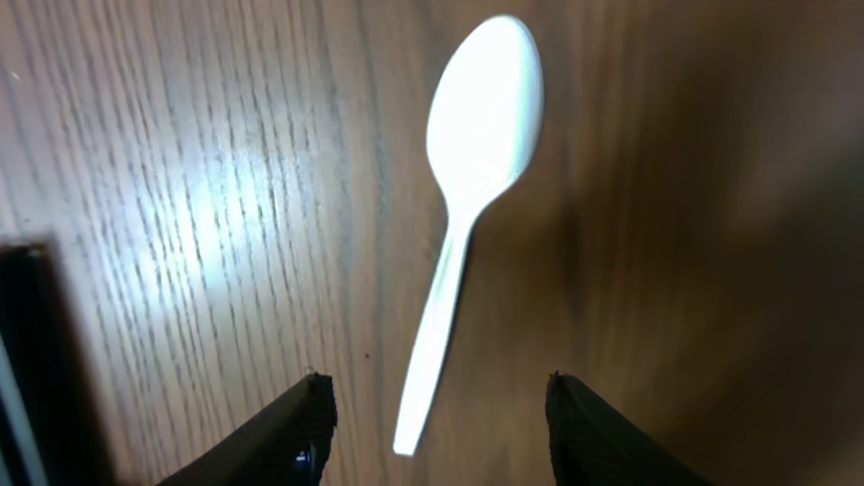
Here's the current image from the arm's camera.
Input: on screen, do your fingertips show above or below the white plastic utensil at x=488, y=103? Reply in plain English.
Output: The fingertips appear below the white plastic utensil at x=488, y=103 in the frame.
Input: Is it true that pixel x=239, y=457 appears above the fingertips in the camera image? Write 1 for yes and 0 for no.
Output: 0.
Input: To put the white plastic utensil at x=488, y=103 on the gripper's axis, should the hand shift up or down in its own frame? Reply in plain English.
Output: For pointing at the white plastic utensil at x=488, y=103, the required vertical shift in the gripper's frame is up.
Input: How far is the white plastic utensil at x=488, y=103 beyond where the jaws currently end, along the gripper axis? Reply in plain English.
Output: The axial distance from the jaws to the white plastic utensil at x=488, y=103 is 0.087 metres.
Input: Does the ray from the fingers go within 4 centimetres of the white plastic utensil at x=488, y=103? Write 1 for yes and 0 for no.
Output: 0
